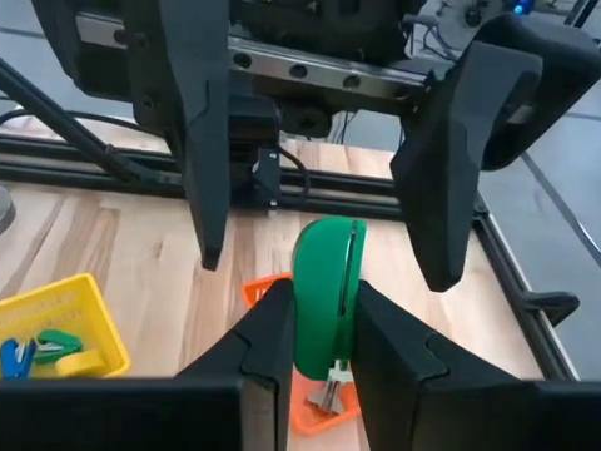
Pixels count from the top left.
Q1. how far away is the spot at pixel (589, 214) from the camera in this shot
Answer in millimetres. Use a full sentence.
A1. The spot at pixel (589, 214) appears at a camera distance of 2291mm.

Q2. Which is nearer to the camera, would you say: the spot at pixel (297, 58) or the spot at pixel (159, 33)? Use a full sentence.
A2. Comparing the spot at pixel (297, 58) with the spot at pixel (159, 33), the nearer to the camera is the spot at pixel (159, 33).

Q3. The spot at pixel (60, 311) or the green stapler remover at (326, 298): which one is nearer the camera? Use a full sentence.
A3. In the comparison between the spot at pixel (60, 311) and the green stapler remover at (326, 298), the closer to the camera is the green stapler remover at (326, 298).

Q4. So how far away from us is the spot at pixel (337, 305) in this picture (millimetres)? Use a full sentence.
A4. The distance from the camera to the spot at pixel (337, 305) is 95mm.

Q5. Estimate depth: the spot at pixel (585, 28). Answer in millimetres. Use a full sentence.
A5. In camera coordinates, the spot at pixel (585, 28) has a depth of 4213mm.

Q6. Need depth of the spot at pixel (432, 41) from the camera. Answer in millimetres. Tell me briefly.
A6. The depth at the spot at pixel (432, 41) is 3567mm.

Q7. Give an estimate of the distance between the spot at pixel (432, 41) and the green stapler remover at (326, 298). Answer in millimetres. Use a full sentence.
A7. The direct distance between the spot at pixel (432, 41) and the green stapler remover at (326, 298) works out to 3990mm.

